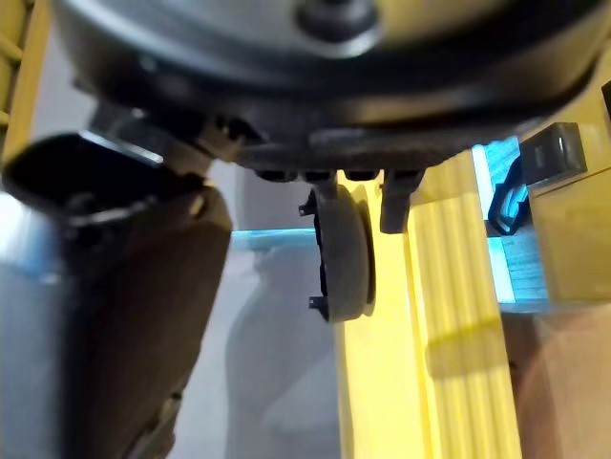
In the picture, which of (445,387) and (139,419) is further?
(445,387)

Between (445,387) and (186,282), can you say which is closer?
(186,282)

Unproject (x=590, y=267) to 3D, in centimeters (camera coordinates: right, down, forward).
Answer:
(54.2, 6.2, 55.4)

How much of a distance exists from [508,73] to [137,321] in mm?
76

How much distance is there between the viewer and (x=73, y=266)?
41 mm

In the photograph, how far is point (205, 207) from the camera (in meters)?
0.06

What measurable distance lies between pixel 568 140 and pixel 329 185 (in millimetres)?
686

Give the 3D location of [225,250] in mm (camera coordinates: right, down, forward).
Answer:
(-21, 4, 72)

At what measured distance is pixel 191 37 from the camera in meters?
0.04

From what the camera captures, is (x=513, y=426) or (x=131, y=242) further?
(x=513, y=426)

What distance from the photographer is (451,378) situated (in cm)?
13.1

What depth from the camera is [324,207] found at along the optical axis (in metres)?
0.21

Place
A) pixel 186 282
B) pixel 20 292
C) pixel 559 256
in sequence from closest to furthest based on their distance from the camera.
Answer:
pixel 20 292, pixel 186 282, pixel 559 256

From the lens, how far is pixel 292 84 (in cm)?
4.6

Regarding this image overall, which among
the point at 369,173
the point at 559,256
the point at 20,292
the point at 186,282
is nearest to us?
the point at 20,292

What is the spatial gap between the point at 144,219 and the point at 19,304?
2.1 cm

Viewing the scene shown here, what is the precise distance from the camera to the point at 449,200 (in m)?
0.14

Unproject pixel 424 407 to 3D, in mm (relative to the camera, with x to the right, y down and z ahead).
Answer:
(51, 78, 131)

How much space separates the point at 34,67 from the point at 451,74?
1.03 metres

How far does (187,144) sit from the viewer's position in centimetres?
5.7

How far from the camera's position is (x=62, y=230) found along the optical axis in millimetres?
40

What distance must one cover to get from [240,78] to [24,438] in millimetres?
72

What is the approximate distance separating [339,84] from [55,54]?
102.2cm
